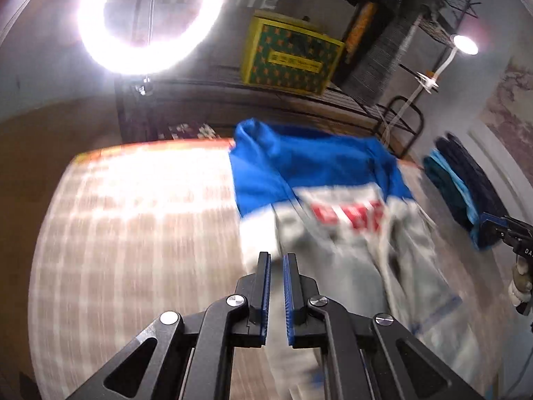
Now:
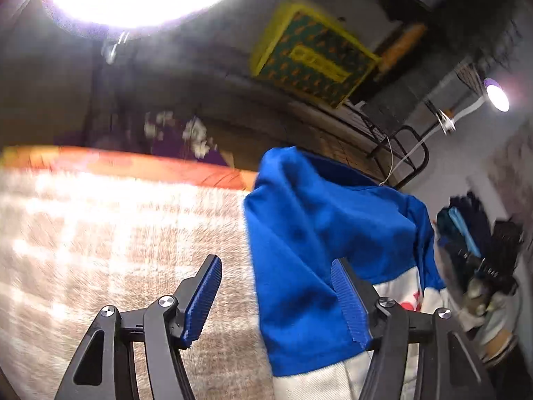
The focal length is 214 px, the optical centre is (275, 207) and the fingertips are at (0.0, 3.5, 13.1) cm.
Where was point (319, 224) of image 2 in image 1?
[271, 155]
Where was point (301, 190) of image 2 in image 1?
[259, 140]
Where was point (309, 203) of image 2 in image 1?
[265, 145]
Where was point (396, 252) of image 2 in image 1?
[344, 170]
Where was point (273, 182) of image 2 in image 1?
[241, 138]
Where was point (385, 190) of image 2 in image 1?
[346, 139]
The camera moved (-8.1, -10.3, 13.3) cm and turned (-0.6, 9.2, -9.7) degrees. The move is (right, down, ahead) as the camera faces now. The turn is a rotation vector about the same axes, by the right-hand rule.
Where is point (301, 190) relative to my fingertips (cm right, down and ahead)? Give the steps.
Same point in image 1: (259, 140)
Lens distortion: small
Without the rotation = (259, 140) rotated by (0.6, -9.2, 9.7) degrees = (236, 131)
Disparity in x = 236 - 301 = -65 px
Pixels from centre = 236 - 275 = -39 px
Depth = (focal length * move right - pixels from centre * move ahead) / disparity = (214 * (-8.1) - (-39) * 13.3) / (-65) = (-1733.4 - (-518.7)) / (-65) = -1214.7 / (-65) = 18.7 cm
Right of the camera = (x - centre x) * depth / focal length = (301 - 275) * 18.7 / 214 = 2.3 cm
Down from the camera = (y - centre y) * depth / focal length = (190 - 207) * 18.7 / 214 = -1.5 cm
From the fingertips = (right, down, depth) - fingertips = (2.3, -1.5, 18.7) - (0.0, 3.5, 13.1) = (2.3, -5.0, 5.6) cm
Between the fingers? no
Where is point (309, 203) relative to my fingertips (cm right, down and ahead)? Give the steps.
Same point in image 1: (265, 145)
Lens distortion: small
Without the rotation = (265, 145) rotated by (0.6, -9.2, 9.7) degrees = (241, 138)
Disparity in x = 241 - 309 = -68 px
Pixels from centre = 241 - 275 = -34 px
Depth = (focal length * move right - pixels from centre * move ahead) / disparity = (214 * (-8.1) - (-34) * 13.3) / (-68) = (-1733.4 - (-452.2)) / (-68) = -1281.2 / (-68) = 18.8 cm
Right of the camera = (x - centre x) * depth / focal length = (309 - 275) * 18.8 / 214 = 3.0 cm
Down from the camera = (y - centre y) * depth / focal length = (203 - 207) * 18.8 / 214 = -0.4 cm
From the fingertips = (right, down, depth) - fingertips = (3.0, -0.4, 18.8) - (0.0, 3.5, 13.1) = (3.0, -3.9, 5.7) cm
Between the fingers? no
